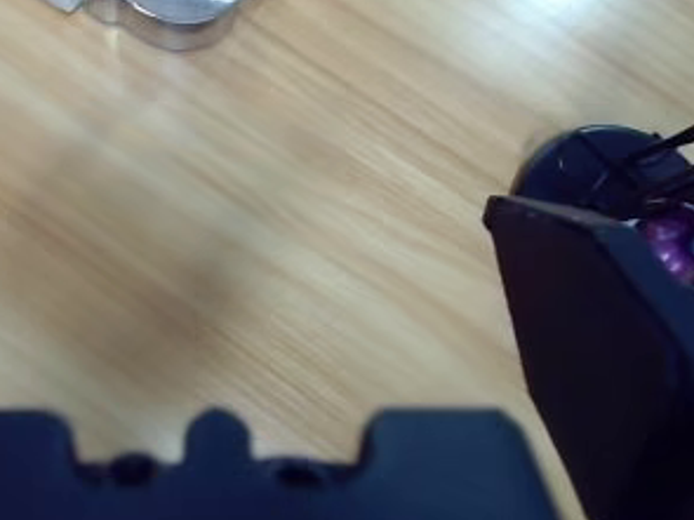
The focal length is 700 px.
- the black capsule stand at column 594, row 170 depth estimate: 370 millimeters
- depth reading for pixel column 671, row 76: 414 millimeters
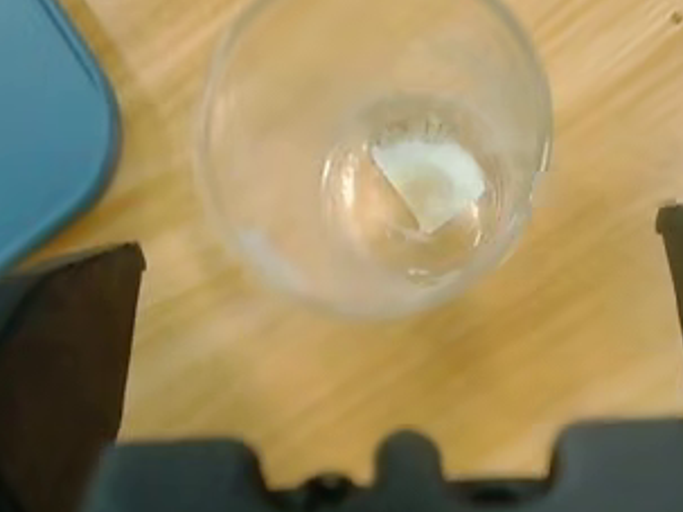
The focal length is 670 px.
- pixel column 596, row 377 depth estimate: 196 millimeters
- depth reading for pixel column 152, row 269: 233 millimeters
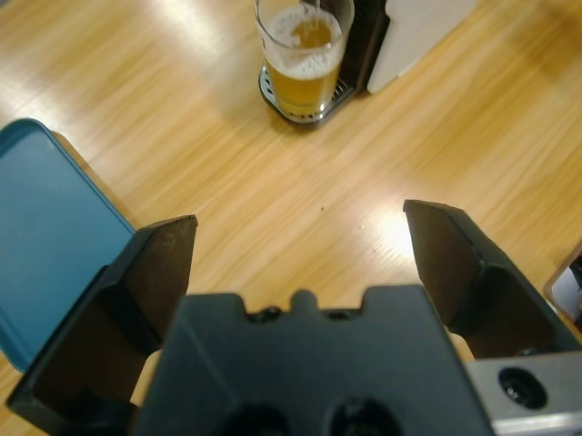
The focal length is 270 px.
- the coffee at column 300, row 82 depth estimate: 225 millimeters
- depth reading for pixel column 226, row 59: 308 millimeters
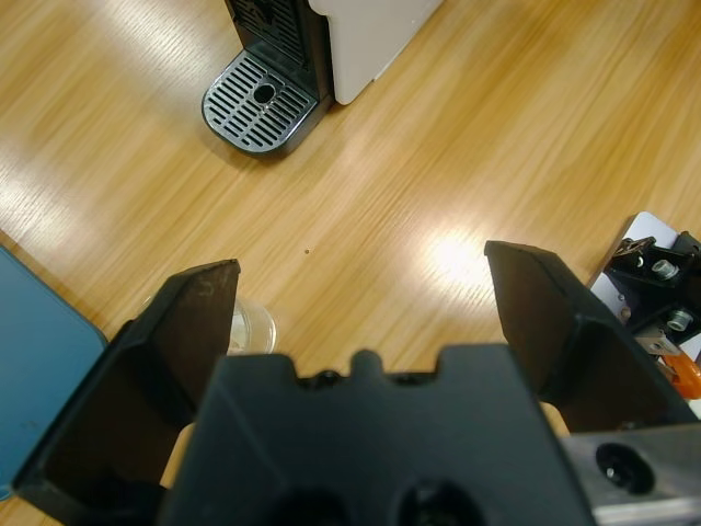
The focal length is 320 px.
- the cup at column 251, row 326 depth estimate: 274 millimeters
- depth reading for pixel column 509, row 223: 297 millimeters
